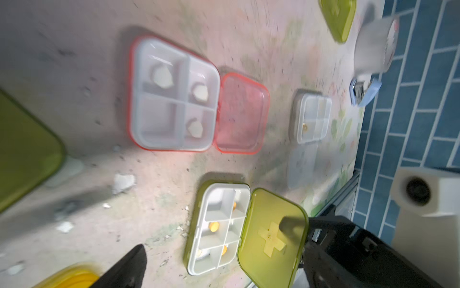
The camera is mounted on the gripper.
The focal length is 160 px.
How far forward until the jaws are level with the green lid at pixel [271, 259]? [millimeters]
44 millimeters
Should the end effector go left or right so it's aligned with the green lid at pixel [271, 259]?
right
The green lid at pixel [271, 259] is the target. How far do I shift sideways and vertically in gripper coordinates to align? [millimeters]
right 50 millimeters; down 84 millimeters
